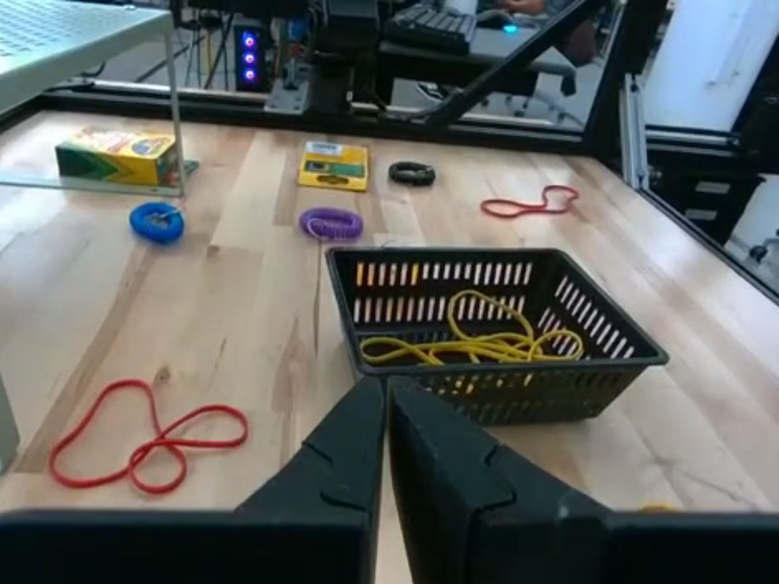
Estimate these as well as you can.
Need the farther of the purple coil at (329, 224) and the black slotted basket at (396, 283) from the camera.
The purple coil sits farther back.

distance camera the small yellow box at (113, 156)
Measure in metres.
That's 0.504 metres.

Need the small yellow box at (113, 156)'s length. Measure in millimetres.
Around 110 millimetres, longest side.

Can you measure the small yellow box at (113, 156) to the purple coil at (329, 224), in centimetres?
Somewhere around 22.0 centimetres.

